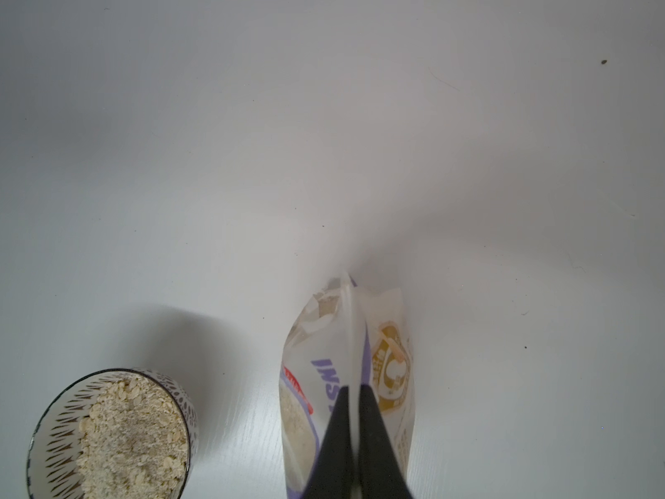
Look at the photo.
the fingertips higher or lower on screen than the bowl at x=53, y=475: higher
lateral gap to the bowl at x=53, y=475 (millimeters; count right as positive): -228
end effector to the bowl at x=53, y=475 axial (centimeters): 5.0
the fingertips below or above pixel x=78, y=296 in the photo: below
